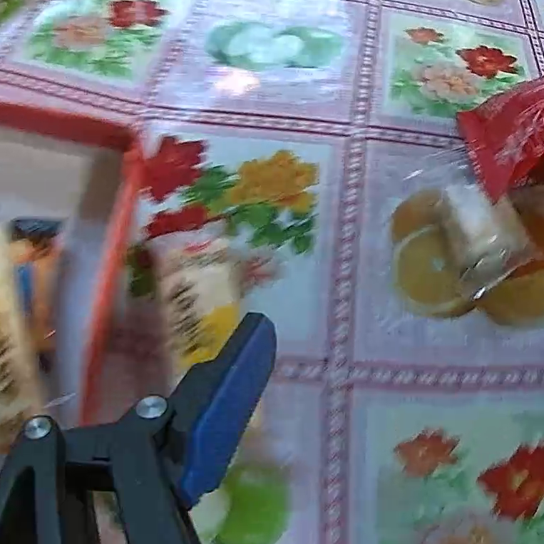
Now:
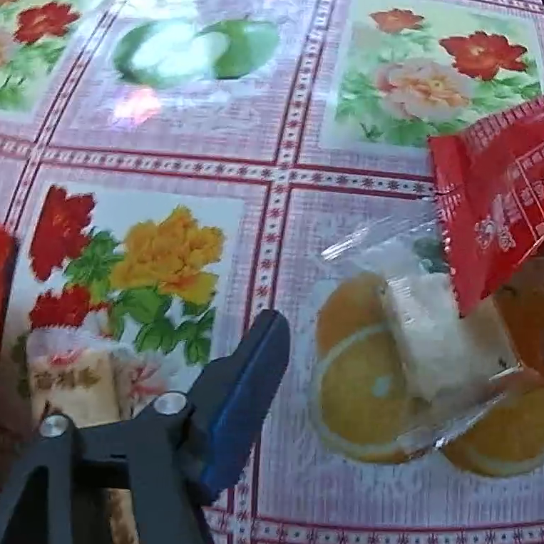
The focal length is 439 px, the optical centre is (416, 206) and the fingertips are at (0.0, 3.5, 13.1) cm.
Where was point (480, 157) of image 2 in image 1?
[495, 117]
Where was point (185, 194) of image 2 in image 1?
[285, 141]
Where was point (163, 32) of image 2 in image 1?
[247, 32]
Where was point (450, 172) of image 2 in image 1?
[473, 131]
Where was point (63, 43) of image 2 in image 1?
[156, 32]
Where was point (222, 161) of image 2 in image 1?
[311, 121]
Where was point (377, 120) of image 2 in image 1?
[419, 100]
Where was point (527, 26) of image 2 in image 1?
[516, 43]
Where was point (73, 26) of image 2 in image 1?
[163, 19]
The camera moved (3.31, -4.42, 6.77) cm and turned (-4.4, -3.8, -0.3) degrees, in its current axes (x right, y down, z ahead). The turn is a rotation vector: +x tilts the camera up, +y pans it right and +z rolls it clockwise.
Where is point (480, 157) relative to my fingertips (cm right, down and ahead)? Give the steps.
Match in image 1: (495, 117)
Lens distortion: small
Corrected for the turn = (495, 117) rotated by (4.4, 3.8, 0.3) degrees = (528, 80)
Shift in y = 80 - 157 = -77 px
Pixels from centre = 80 - 206 = -126 px
Depth = (focal length * move down - pixels from centre * move ahead) / shift = (439 * (-4.42) - (-126) * 6.77) / (-77) = (-1940.38 - (-853.02)) / (-77) = -1087.36 / (-77) = 14.1 cm
Right of the camera = (x - centre x) * depth / focal length = (480 - 416) * 14.1 / 439 = 2.1 cm
Down from the camera = (y - centre y) * depth / focal length = (157 - 206) * 14.1 / 439 = -1.6 cm
From the fingertips = (right, down, depth) - fingertips = (2.1, -1.6, 14.1) - (0.0, 3.5, 13.1) = (2.1, -5.1, 1.0) cm
Between the fingers? no
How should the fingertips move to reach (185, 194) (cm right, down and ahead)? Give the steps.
Match in image 1: (285, 141)
Lens distortion: too large to triangulate
Estimated depth ~ 14.3 cm
Right of the camera ~ -8.3 cm
Down from the camera ~ -0.4 cm
From the fingertips = (right, down, depth) - fingertips = (-8.3, -0.4, 14.3) - (0.0, 3.5, 13.1) = (-8.3, -3.9, 1.2) cm
Between the fingers? no
